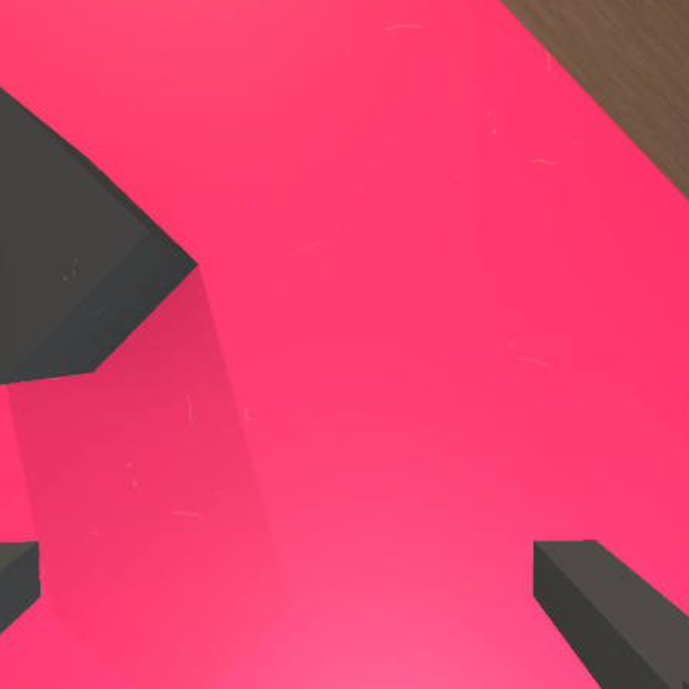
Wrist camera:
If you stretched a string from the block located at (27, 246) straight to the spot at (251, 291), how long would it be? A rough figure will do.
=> 3 inches
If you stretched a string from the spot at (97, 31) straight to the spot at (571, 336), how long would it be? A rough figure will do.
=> 8 inches
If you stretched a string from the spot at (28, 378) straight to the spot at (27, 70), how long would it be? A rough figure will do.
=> 4 inches
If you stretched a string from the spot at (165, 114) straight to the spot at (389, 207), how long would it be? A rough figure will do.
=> 3 inches
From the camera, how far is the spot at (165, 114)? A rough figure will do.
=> 7 inches
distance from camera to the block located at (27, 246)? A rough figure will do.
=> 5 inches
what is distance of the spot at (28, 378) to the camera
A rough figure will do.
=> 5 inches
